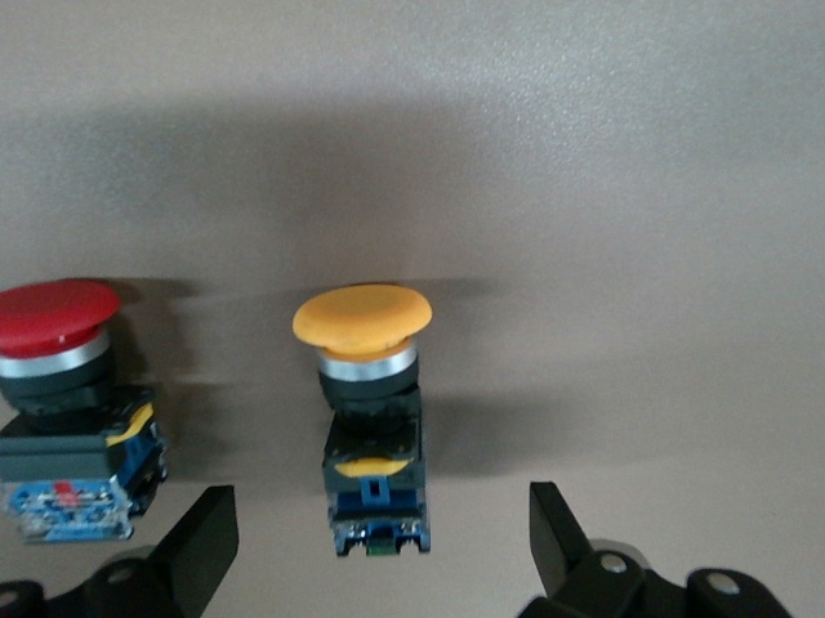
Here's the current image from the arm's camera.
Question: Do we move right or left to line up with the red-capped button at x=47, y=318? Reply in plain English.
Answer: From what I can see, left.

Question: How far do the arm's fingertips sit from the yellow cap at x=353, y=321? Report lengths in cm. Reply in plain English.
Answer: Something like 6.4 centimeters.

Question: wrist view, how much up or down to line the jaws with the red-capped button at x=47, y=318? Report lengths in cm. Reply in plain English.
Answer: Target offset 6.1 centimeters up.

Question: Could you estimate how far the red-capped button at x=47, y=318 is from the camera? Report lengths in cm. Reply in plain English.
Answer: It's about 13.6 centimeters away.

